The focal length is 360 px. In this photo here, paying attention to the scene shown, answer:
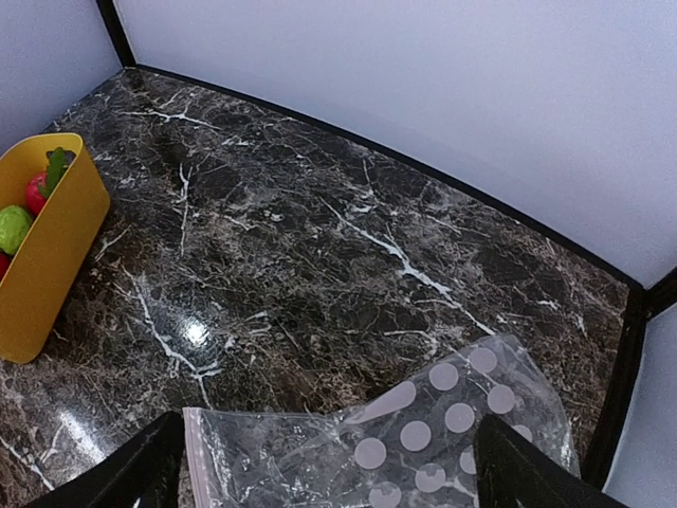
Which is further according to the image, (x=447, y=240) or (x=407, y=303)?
(x=447, y=240)

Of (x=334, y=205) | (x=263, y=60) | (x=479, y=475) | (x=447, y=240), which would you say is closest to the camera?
(x=479, y=475)

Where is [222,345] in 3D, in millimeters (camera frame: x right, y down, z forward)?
(-110, 94, 358)

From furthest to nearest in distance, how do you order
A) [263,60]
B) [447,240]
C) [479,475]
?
[263,60]
[447,240]
[479,475]

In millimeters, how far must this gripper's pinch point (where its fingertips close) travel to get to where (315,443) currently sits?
244

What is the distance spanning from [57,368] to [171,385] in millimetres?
167

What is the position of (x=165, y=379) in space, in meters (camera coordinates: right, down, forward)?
(-0.170, 0.130, 0.338)

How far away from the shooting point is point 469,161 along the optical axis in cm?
45.0

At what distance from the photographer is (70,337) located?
362 millimetres

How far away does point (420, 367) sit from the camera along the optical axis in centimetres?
33.8

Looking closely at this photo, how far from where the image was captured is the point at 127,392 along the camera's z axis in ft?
1.080

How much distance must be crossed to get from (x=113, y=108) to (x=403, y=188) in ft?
1.981

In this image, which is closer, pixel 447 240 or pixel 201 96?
pixel 447 240

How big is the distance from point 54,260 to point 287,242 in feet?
0.955

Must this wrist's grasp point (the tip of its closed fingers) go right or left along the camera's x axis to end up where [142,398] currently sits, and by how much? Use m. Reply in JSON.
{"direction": "left", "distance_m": 0.196}

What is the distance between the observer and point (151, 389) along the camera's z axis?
0.332m

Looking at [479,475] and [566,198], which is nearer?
[479,475]

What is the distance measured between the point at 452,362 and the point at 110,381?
36.5 cm

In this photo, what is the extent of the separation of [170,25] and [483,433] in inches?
31.55

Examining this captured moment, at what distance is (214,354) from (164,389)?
0.067m

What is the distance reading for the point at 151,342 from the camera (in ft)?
1.180

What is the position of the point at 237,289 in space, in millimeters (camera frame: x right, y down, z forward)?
(-101, 38, 391)

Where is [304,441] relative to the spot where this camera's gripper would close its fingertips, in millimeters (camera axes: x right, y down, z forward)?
(-23, 121, 211)

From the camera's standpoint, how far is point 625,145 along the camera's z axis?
0.290 metres

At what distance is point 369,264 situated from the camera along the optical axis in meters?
0.402

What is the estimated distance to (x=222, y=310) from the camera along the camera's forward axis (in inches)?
14.91

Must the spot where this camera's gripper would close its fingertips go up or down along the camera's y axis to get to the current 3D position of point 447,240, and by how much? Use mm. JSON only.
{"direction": "up", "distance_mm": 68}
